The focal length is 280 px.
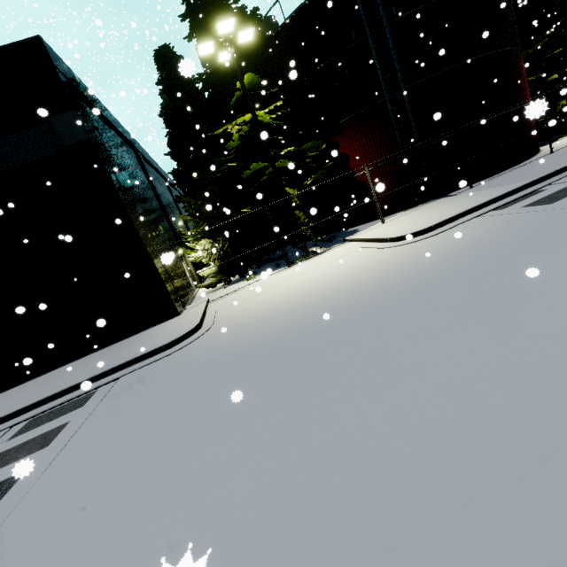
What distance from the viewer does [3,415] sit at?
7910mm

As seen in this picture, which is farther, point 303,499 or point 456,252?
point 456,252

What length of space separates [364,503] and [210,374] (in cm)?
412

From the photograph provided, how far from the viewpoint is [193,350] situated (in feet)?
25.3

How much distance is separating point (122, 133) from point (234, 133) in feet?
23.9

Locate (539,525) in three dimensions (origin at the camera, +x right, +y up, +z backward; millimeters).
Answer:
(1581, -1499, -1754)

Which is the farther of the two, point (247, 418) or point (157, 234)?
point (157, 234)

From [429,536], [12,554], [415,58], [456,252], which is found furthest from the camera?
[415,58]

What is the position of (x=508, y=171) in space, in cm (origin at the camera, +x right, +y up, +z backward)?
(1189, 591, -1495)

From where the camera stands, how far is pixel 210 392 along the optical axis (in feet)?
16.6

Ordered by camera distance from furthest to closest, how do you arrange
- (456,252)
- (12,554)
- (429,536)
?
(456,252), (12,554), (429,536)

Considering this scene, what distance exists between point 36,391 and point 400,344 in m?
11.2

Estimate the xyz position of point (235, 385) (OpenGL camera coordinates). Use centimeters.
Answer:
(-84, -178, -492)

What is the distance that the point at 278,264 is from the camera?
15.2 meters

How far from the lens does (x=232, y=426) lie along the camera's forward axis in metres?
3.87

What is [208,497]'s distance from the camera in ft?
9.56

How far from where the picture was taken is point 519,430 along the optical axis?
2344 mm

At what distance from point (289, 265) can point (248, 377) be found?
9.33 metres

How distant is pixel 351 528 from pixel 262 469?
3.66 ft

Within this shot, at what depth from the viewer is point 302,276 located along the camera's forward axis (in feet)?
36.3

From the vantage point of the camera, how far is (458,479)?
7.12 ft

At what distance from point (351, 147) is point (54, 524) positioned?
726 inches

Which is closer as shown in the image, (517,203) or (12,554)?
(12,554)
